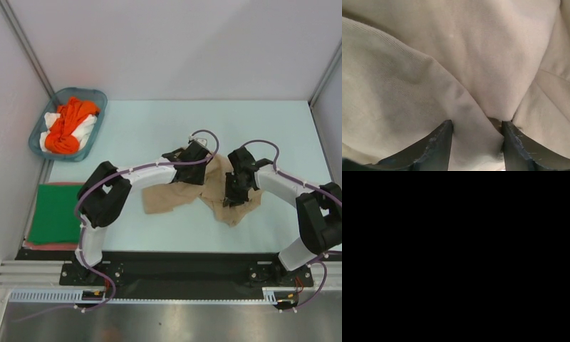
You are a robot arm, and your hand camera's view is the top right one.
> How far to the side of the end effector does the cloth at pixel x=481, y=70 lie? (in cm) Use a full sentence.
I need to move sideways to line up with the cloth at pixel x=481, y=70, and the move is 0.5cm to the right.
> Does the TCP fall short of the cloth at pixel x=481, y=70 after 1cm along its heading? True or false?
True
